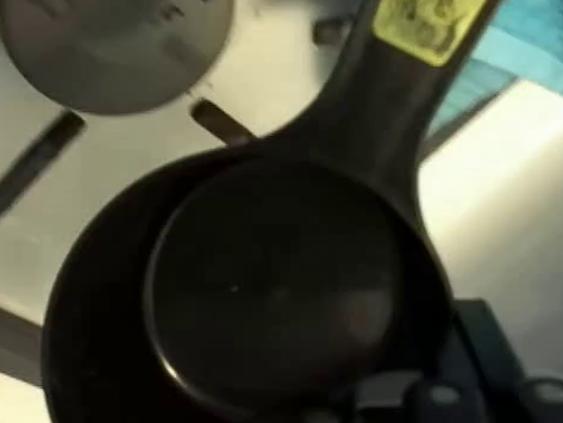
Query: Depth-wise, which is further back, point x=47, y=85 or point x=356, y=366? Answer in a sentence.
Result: Between point x=47, y=85 and point x=356, y=366, the greater distance from the camera belongs to point x=47, y=85.
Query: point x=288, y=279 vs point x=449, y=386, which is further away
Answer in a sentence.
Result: Of the pair point x=288, y=279 and point x=449, y=386, the one farther out is point x=288, y=279.
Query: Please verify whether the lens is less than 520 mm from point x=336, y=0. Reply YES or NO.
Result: YES
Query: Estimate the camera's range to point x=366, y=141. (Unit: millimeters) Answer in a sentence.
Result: The estimated depth of point x=366, y=141 from the camera is 151 mm.
